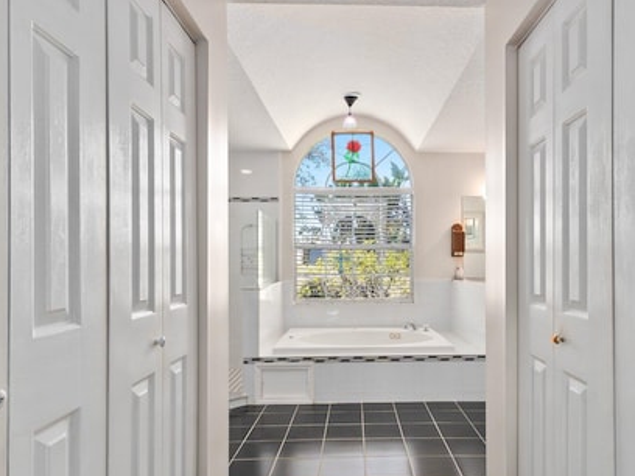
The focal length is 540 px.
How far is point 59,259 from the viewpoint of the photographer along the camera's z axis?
3.89 feet

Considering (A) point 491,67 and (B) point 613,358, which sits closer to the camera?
(B) point 613,358

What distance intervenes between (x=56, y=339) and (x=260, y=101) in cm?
312

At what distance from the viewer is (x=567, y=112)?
1.60 meters

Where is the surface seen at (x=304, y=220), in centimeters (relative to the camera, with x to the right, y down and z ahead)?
(-13, -19, 593)

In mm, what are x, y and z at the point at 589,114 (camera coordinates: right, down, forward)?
(757, -344, 1442)

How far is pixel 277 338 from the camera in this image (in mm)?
5269

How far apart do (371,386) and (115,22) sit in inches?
137

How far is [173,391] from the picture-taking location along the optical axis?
189 cm

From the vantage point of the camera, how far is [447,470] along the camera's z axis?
2841mm

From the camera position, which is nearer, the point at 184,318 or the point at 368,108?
the point at 184,318

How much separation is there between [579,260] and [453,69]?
2.53m

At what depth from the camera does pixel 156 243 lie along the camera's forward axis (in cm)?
172

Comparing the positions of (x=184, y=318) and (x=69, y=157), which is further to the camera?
(x=184, y=318)

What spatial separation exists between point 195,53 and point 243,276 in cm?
274

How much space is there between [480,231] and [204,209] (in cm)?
423

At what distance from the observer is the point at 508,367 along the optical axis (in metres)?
2.03

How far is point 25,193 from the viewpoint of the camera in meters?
1.06

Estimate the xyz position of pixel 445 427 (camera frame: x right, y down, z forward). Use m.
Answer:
(0.88, 1.30, 3.58)

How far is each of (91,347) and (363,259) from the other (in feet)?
15.5

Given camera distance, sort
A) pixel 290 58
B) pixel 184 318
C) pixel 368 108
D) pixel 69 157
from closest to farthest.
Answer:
pixel 69 157 → pixel 184 318 → pixel 290 58 → pixel 368 108

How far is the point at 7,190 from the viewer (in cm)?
101

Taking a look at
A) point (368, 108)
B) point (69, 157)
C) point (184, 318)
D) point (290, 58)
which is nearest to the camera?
point (69, 157)
